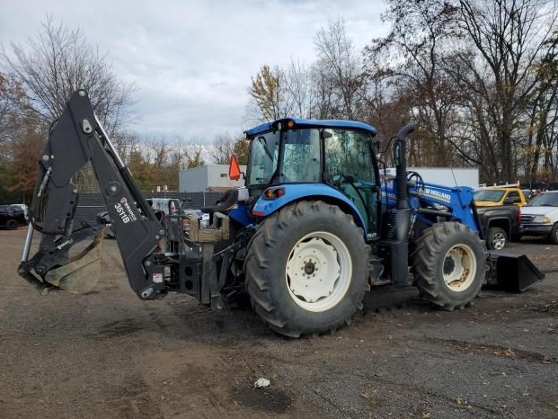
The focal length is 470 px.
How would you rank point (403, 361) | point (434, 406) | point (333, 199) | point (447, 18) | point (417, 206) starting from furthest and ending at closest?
point (447, 18) → point (417, 206) → point (333, 199) → point (403, 361) → point (434, 406)

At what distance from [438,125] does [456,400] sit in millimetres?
28589

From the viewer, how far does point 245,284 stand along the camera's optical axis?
4983mm

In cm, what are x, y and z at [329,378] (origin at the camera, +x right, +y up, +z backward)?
(44, -148, -415)

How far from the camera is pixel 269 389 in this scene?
395 cm

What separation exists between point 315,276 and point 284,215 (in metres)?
0.89

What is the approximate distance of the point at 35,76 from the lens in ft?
69.6

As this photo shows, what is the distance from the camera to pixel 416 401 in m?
3.67

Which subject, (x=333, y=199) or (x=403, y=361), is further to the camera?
(x=333, y=199)

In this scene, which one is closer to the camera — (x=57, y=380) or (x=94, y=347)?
(x=57, y=380)

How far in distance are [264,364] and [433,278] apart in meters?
2.80

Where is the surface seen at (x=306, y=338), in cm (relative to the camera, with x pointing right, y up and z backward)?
(31, -142, -522)

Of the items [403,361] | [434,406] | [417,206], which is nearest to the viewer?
[434,406]

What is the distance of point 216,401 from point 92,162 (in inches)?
111

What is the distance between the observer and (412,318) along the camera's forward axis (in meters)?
6.09

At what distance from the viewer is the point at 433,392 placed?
3.83m

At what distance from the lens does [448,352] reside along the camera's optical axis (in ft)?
15.6

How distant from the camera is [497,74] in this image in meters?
29.3

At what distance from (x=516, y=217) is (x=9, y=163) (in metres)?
32.5

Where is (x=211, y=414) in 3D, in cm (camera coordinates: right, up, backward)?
(-50, -153, -354)

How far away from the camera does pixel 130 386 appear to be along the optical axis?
4.06 meters

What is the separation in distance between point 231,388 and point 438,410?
165cm

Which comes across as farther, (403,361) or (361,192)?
(361,192)
